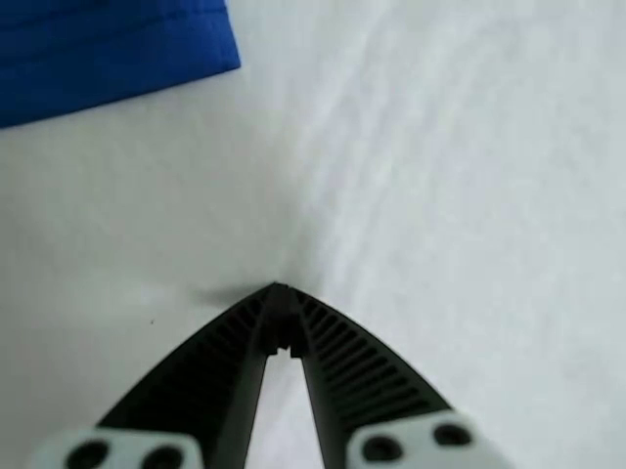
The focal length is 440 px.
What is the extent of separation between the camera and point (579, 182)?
0.113 metres

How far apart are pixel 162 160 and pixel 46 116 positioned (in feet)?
0.095

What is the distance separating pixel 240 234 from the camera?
0.387 feet

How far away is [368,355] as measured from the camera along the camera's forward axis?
94 millimetres

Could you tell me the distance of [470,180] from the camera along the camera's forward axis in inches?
4.46

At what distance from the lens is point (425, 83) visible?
0.107m

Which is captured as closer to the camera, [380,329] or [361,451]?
[361,451]

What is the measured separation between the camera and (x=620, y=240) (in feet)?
0.385

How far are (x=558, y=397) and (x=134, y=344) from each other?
125 millimetres

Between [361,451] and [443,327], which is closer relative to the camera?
[361,451]

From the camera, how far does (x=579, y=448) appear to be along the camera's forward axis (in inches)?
5.34

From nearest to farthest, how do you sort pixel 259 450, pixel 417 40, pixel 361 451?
pixel 361 451 < pixel 417 40 < pixel 259 450

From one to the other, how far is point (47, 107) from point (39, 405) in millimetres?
88

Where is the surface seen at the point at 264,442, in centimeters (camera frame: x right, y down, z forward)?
(-1.5, 6.4, 13.6)

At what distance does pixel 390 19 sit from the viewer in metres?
0.103

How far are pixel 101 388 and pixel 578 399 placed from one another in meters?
0.141

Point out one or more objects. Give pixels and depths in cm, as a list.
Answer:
- blue shirt (109, 50): 10.1 cm

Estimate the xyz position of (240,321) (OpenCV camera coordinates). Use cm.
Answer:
(-1.7, 2.1, 10.5)
